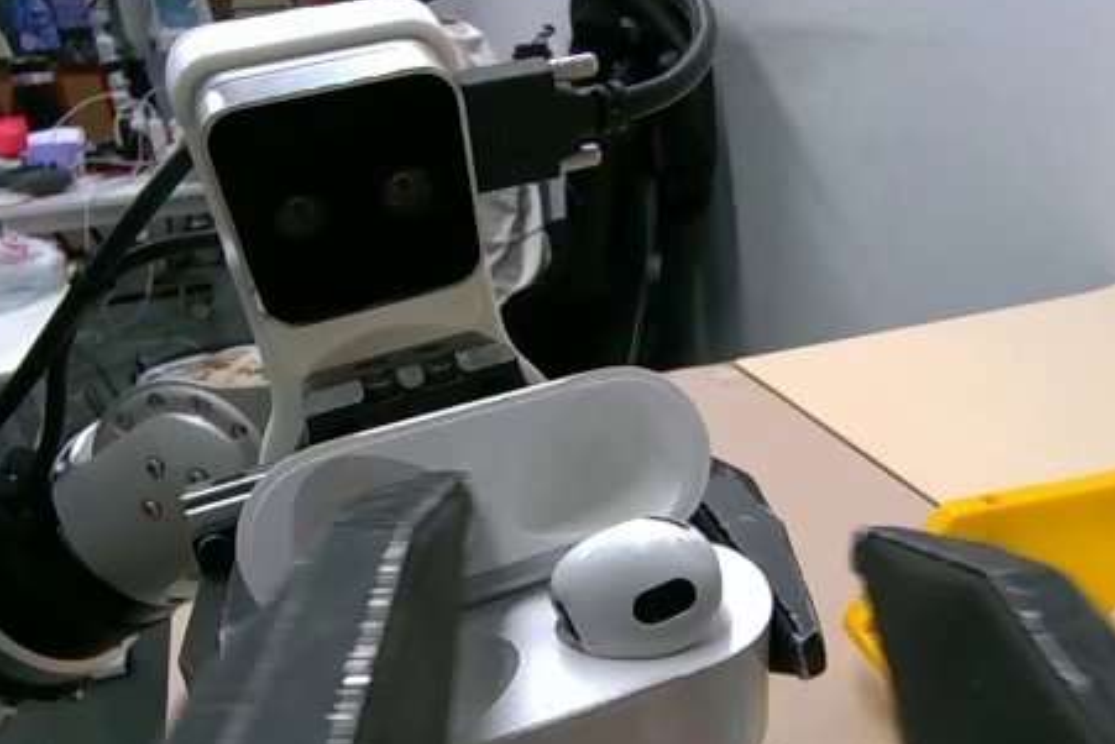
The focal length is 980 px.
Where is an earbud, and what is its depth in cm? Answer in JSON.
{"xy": [636, 594], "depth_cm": 10.7}
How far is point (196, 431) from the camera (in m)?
0.240
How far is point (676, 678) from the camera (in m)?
0.105
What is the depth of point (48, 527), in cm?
26.3
